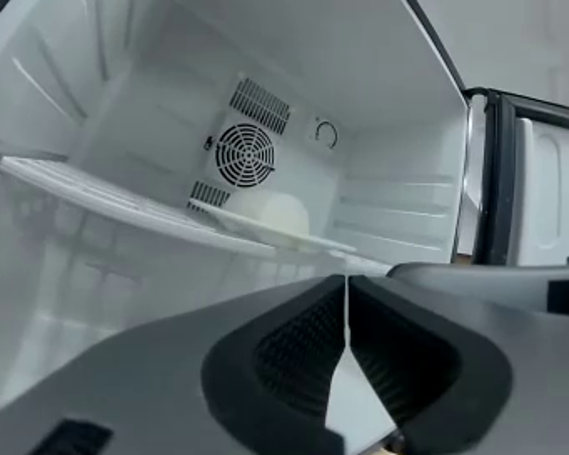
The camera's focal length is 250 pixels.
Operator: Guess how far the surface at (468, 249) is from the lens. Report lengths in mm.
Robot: 255 mm
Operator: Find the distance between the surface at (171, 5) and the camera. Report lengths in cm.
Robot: 21 cm
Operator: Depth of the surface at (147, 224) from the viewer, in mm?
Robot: 125 mm
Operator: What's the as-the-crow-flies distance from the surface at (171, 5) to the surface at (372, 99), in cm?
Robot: 29 cm
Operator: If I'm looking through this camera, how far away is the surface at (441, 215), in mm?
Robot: 269 mm
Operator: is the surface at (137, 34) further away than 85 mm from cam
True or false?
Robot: True
